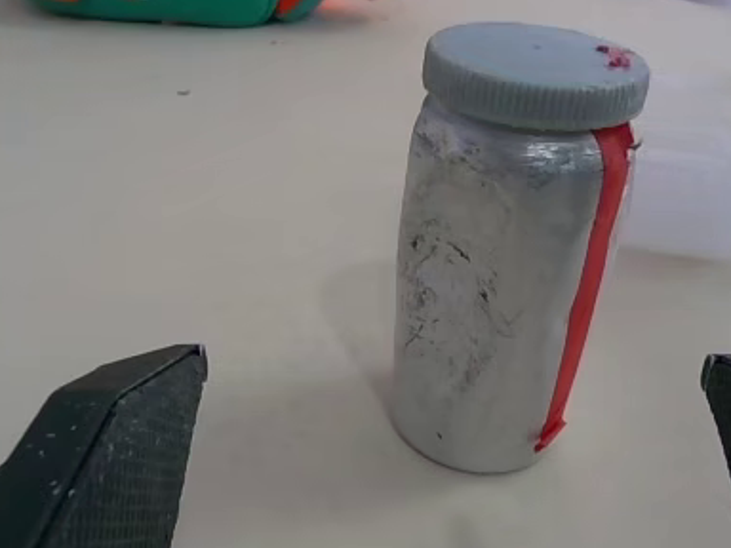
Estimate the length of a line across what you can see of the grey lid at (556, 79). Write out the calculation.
Physical size ≈ 4.7 cm
Edge pixels: (426, 64), (647, 91)
Apparent size = √((647 − 426)² + (91 − 64)²) = 223 px
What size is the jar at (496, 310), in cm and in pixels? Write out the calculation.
Physical size ≈ 11.3 cm
Edge pixels: (470, 471), (543, 28)
Apparent size = √((543 − 470)² + (471 − 28)²) = 449 px
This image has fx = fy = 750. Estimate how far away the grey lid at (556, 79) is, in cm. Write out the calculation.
Distance = focal length × physical size / apparent size = 750 × 4.7 / 223 = 15.8 cm
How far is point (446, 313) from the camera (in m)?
0.180
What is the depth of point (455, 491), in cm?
20.1
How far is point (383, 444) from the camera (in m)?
0.214
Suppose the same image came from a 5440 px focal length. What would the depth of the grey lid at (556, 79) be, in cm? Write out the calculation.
Distance = focal length × physical size / apparent size = 5440 × 4.7 / 223 = 114.7 cm
